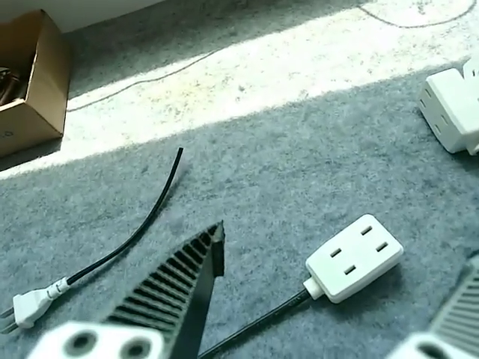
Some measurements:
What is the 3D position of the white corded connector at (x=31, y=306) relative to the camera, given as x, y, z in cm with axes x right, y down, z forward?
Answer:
-14.6, 8.8, 23.7
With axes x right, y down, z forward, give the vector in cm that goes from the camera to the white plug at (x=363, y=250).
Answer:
7.0, 4.0, 19.3
